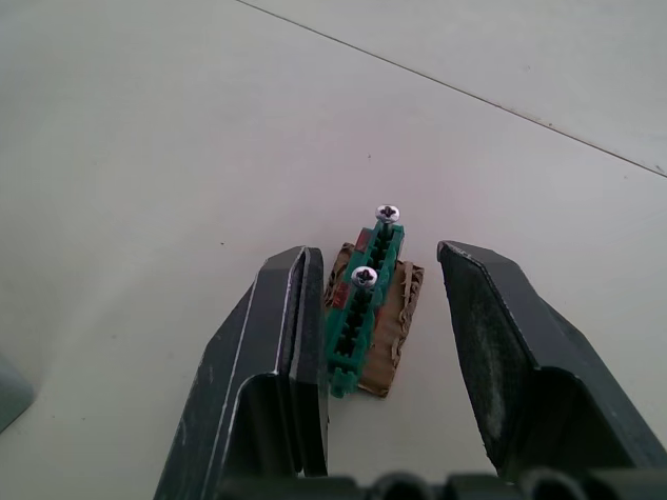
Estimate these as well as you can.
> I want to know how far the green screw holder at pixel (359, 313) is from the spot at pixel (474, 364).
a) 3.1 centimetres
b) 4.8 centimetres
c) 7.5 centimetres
a
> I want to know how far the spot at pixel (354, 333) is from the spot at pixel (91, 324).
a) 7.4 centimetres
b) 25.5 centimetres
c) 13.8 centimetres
a
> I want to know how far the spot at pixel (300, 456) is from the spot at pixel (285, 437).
0.6 centimetres
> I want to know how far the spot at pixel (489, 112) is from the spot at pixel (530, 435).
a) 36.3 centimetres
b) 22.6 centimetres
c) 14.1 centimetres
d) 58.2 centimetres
c
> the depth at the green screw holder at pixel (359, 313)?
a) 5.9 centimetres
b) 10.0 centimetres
b
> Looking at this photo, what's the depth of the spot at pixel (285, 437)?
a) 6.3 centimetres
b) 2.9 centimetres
a
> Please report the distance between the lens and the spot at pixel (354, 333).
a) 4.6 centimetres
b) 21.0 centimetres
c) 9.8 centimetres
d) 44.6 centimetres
c
